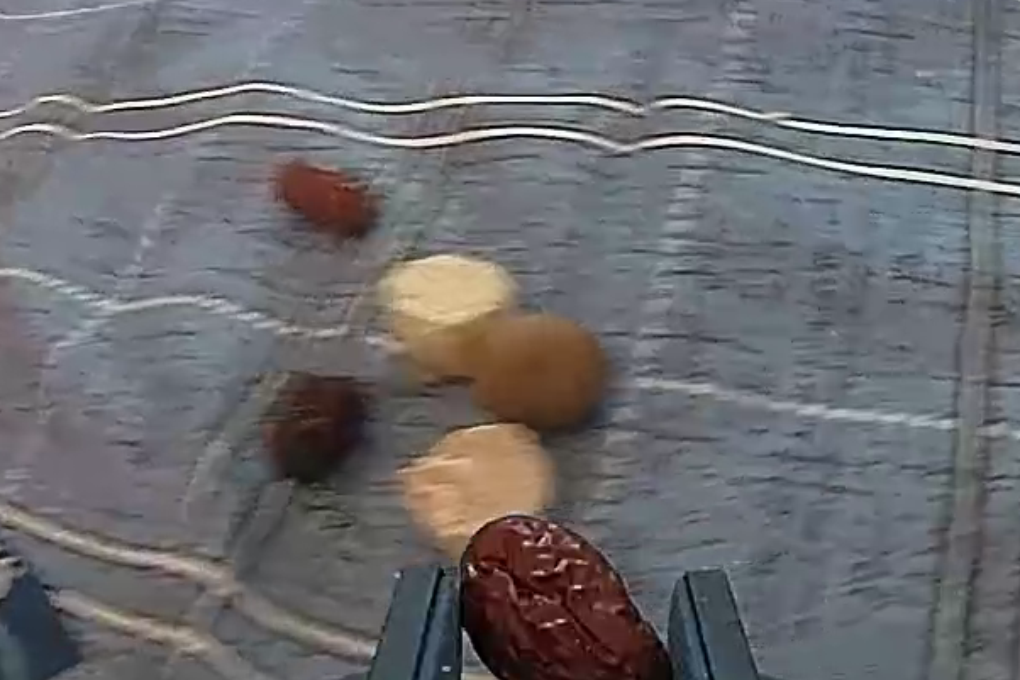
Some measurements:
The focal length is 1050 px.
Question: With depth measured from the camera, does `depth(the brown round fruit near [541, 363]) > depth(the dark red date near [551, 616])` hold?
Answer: Yes.

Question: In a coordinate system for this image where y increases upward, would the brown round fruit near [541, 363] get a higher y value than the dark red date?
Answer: Yes.

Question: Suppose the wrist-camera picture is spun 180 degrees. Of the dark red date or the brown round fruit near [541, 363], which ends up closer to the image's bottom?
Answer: The brown round fruit.

